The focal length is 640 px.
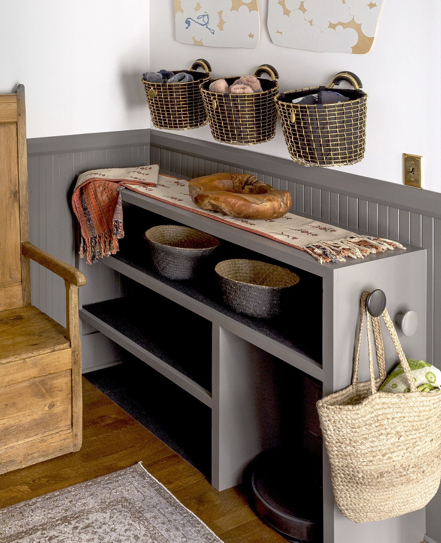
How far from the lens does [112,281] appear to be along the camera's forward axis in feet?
9.86

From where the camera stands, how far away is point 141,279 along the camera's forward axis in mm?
2432

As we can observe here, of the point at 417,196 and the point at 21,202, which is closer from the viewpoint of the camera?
the point at 417,196

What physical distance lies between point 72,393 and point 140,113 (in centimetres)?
129

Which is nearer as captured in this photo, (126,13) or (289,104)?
(289,104)

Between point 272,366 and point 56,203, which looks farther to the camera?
point 56,203

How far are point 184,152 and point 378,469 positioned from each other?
157 centimetres

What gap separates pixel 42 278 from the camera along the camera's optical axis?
2.79 meters

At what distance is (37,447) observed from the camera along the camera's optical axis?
2.25m

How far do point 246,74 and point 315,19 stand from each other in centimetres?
40

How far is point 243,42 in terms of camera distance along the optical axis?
2303 mm

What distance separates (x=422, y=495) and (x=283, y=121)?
1.11 meters

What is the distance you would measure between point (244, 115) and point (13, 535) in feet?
4.84

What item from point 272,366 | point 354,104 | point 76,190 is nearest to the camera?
point 354,104

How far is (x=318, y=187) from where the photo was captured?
2.11m

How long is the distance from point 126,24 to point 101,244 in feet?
3.14

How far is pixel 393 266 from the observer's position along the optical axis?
5.65ft

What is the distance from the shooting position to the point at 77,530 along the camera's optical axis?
6.38ft

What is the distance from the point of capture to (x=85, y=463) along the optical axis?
90.6 inches

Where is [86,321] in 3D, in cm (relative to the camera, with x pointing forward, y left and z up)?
(283, 59, -22)

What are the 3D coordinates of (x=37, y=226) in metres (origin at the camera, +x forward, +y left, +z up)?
(2.71, 0.77, 0.19)

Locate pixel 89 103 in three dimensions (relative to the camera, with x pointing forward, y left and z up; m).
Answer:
(2.72, 0.55, 0.71)

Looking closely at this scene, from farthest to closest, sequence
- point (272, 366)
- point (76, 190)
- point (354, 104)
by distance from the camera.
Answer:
point (76, 190)
point (272, 366)
point (354, 104)
